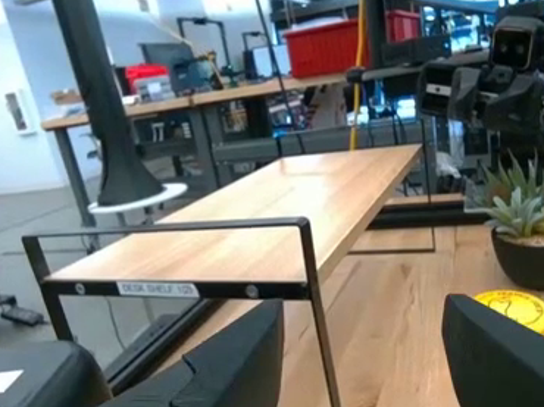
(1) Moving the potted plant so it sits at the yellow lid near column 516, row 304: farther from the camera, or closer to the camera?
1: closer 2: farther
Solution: 1
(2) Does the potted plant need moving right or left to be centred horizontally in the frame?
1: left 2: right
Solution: 1
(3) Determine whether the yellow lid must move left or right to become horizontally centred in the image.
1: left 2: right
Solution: 1
